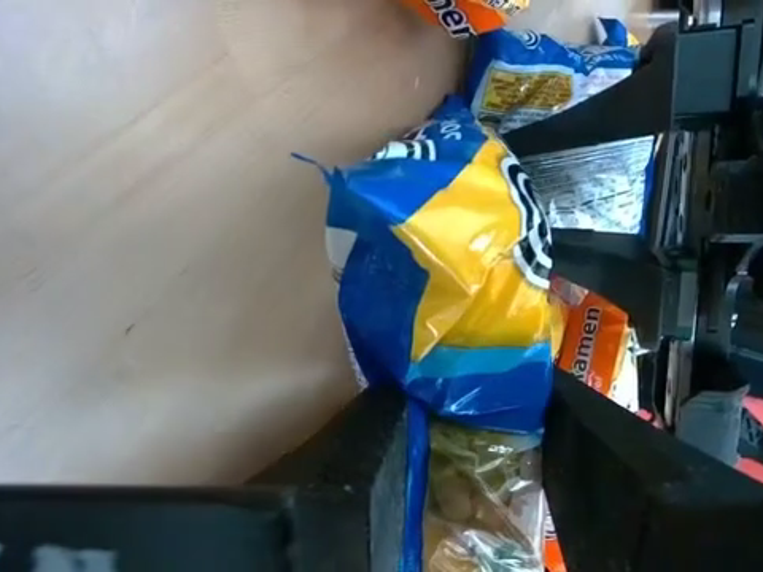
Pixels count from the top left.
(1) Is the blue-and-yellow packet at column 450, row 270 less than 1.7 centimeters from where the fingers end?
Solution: no
